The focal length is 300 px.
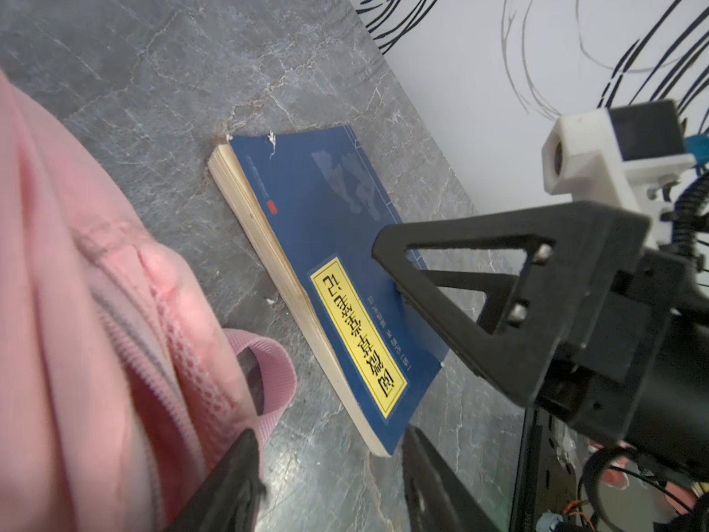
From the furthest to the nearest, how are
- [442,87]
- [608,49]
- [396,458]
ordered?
[442,87]
[608,49]
[396,458]

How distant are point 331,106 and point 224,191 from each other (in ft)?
0.457

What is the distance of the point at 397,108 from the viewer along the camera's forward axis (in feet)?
1.076

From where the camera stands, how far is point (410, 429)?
0.091 m

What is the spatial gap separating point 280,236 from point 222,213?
0.036 m

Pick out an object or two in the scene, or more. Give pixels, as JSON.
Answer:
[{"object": "zip", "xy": [126, 340]}]

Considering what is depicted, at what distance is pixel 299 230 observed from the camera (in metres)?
0.166

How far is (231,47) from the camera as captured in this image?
19.9cm

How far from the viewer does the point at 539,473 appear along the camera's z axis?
26.8cm

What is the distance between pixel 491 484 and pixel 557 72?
379mm

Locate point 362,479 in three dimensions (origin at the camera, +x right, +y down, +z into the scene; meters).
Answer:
(0.004, 0.113, 0.167)

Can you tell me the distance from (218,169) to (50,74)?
0.077 m

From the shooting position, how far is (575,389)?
0.354ft

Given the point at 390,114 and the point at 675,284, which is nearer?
the point at 675,284

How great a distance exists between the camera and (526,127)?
370 mm

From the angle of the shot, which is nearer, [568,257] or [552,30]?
[568,257]

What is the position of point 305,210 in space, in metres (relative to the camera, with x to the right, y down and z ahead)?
(-0.030, -0.031, 0.176)

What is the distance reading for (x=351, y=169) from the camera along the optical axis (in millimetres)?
227
